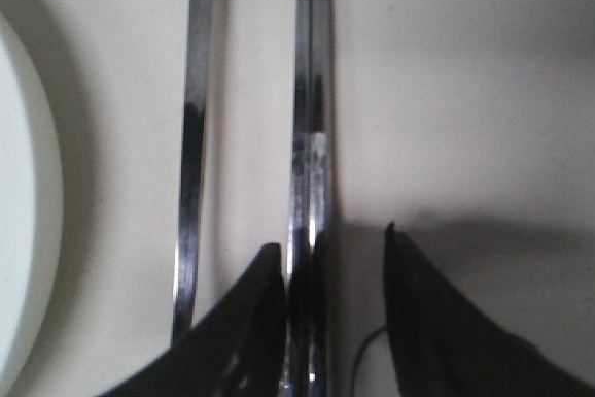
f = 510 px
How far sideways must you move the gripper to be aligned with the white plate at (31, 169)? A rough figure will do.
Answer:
Left 0.08 m.
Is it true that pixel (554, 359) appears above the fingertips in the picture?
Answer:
No.
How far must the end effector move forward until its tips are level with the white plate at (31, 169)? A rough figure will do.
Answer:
~0.03 m.
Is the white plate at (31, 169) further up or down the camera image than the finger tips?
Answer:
Up.
